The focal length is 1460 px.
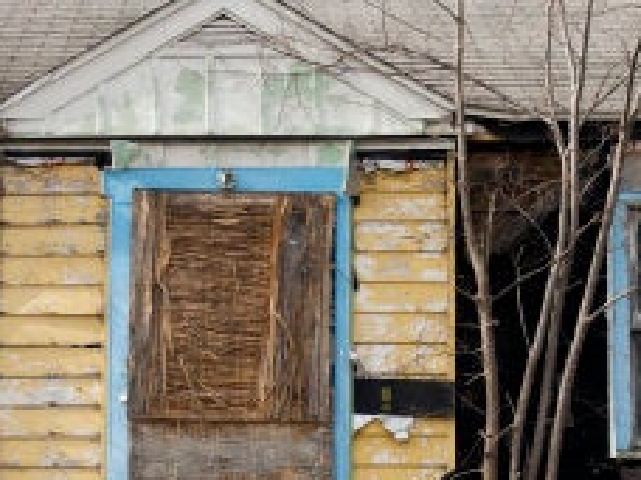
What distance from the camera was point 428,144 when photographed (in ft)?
28.9

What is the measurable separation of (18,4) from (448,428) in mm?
4679

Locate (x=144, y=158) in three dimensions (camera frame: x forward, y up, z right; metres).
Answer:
(8.66, 0.48, -1.04)

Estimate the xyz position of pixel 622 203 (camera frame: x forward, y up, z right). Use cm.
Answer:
(893, 21, 181)

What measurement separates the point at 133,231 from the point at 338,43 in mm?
1634

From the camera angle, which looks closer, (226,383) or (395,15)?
(226,383)

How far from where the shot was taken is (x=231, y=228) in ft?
28.3

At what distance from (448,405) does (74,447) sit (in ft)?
7.23

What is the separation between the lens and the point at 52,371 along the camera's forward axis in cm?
849

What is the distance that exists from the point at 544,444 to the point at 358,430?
1097 millimetres

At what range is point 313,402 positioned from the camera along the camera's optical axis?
335 inches

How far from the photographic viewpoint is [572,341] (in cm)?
831

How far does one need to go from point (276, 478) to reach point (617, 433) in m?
2.06

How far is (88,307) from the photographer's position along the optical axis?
28.1 feet

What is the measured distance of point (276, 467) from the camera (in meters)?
8.47

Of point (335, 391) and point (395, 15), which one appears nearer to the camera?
point (335, 391)

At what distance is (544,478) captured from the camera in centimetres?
864

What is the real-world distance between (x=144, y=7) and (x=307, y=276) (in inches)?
127

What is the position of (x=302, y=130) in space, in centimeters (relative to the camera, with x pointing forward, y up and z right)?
(868, 64, -11)

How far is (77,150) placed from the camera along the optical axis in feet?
28.5
